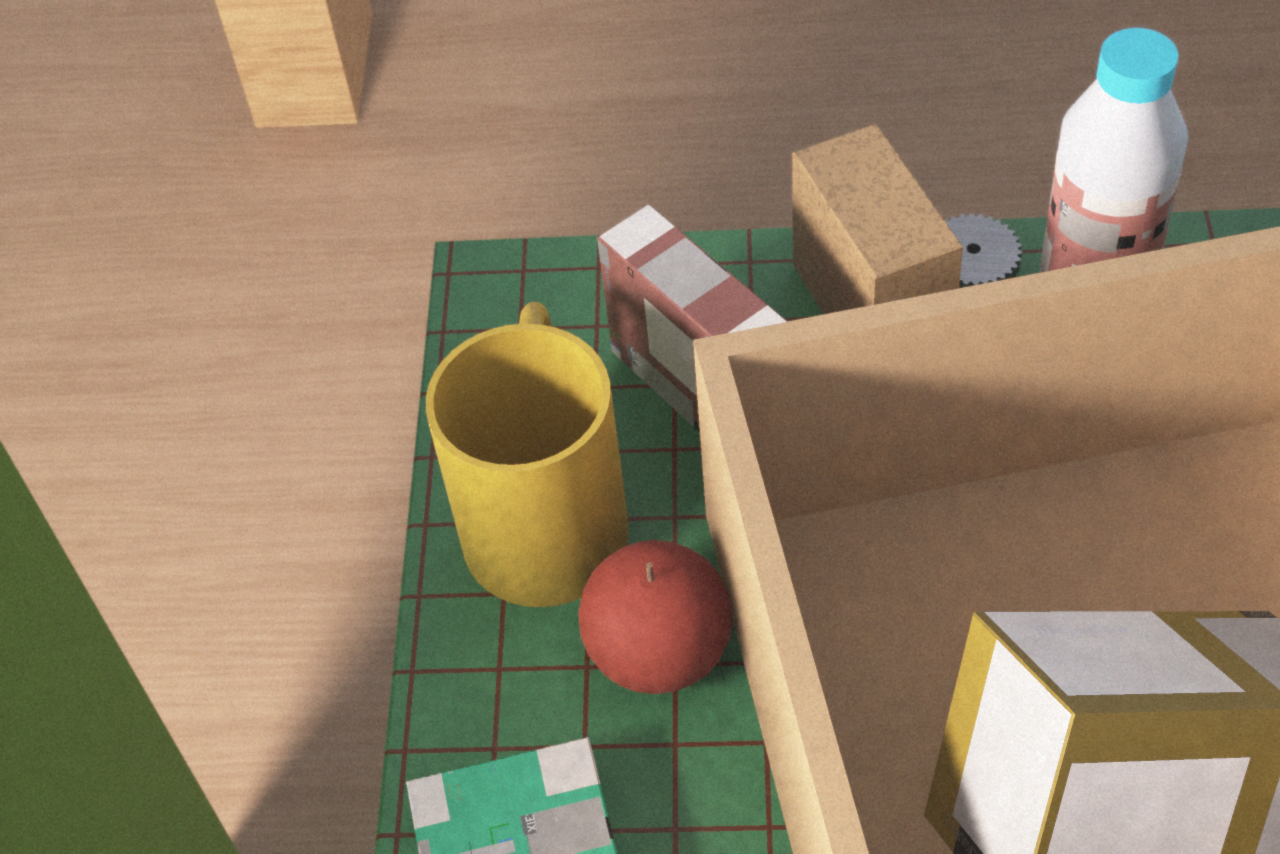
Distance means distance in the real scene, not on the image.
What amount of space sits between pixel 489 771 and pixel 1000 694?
21.3cm

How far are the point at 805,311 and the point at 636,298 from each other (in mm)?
102

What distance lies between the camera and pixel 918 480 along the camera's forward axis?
31.44 inches

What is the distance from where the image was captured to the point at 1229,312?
0.746 meters

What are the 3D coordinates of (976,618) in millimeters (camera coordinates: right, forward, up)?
(109, 616, -62)

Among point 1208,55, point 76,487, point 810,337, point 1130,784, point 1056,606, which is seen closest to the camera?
point 1130,784

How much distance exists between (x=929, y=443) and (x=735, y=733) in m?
0.144

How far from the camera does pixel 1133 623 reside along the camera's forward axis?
630 mm

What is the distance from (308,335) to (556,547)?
3.784ft

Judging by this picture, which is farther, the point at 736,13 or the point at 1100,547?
the point at 736,13

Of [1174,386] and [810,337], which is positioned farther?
[1174,386]

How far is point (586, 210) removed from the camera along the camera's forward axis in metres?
1.935

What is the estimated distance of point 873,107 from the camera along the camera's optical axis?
1.995 metres

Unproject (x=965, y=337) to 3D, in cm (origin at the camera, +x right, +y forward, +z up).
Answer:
(12.5, 72.6, 3.4)

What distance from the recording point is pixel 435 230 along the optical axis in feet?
6.342

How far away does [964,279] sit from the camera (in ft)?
2.846

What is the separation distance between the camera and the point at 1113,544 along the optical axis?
30.85 inches

